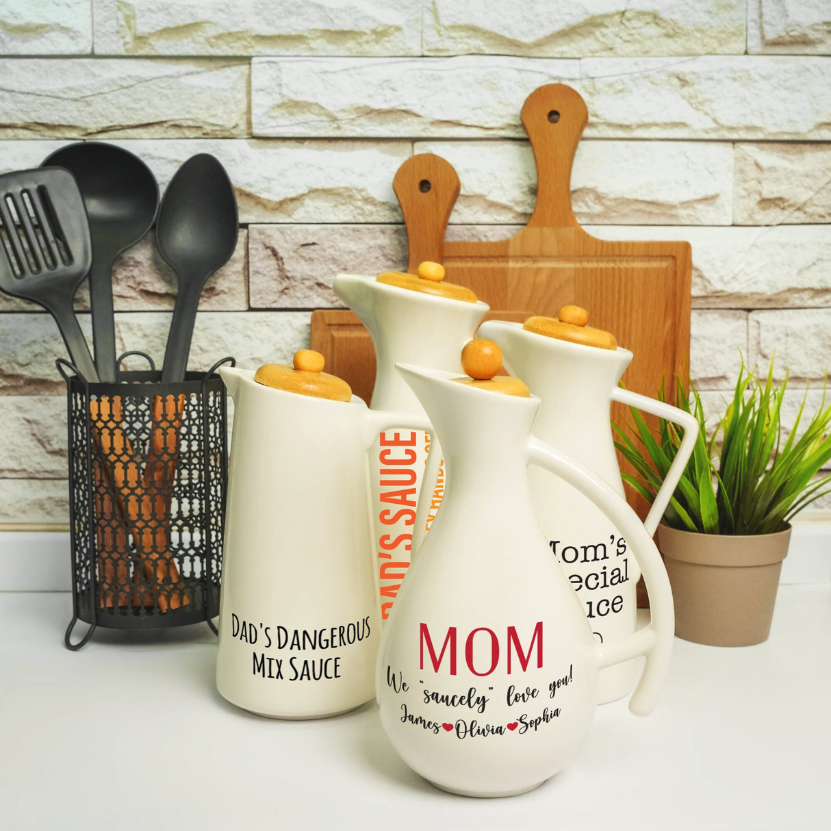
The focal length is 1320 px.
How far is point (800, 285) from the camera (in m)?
1.075
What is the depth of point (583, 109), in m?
1.018
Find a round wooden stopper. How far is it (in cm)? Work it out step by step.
Position in the image: (304, 377)
Edges: (259, 368), (350, 389)
Size in pixels = √((350 − 259)² + (389 − 368)²) = 93 px
Real size ≈ 5.6 cm
Depth = focal length × real size / size in pixels = 1320 × 5.6 / 93 = 79.5 cm
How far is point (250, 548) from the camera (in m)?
0.798
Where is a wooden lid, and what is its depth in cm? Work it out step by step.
Position in the image: (428, 283)
Edges: (379, 274), (476, 295)
Size in pixels = √((476 − 379)² + (295 − 274)²) = 99 px
Real size ≈ 6.4 cm
Depth = focal length × real size / size in pixels = 1320 × 6.4 / 99 = 85.3 cm
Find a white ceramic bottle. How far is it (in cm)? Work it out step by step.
Position in the image: (503, 612)
Edges: (496, 392), (503, 795)
Size in pixels = √((503 − 496)² + (795 − 392)²) = 403 px
Real size ≈ 21.5 cm
Depth = focal length × real size / size in pixels = 1320 × 21.5 / 403 = 70.4 cm
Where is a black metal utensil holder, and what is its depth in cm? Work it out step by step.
Position in the image: (144, 497)
Edges: (139, 628), (150, 361)
Size in pixels = √((150 − 139)² + (628 − 361)²) = 267 px
Real size ≈ 18.6 cm
Depth = focal length × real size / size in pixels = 1320 × 18.6 / 267 = 92.0 cm
